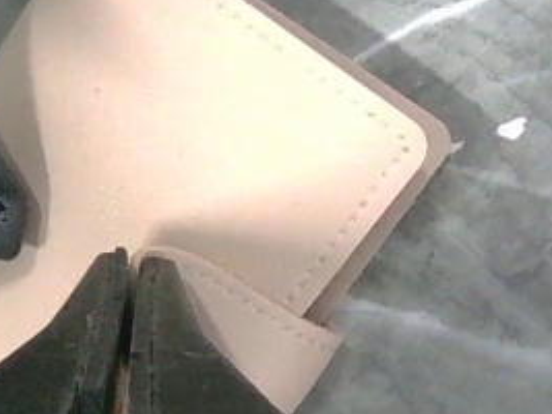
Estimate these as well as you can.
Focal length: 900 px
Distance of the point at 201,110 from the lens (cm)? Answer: I'd say 15.2 centimeters.
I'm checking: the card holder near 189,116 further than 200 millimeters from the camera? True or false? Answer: False.
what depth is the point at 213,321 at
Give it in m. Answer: It's roughly 0.152 meters from the lens.
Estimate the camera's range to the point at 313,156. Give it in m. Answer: Roughly 0.148 meters from the viewpoint.
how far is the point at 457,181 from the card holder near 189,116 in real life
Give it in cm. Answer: My estimate is 5.0 centimeters.
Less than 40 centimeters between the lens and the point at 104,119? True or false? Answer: True.
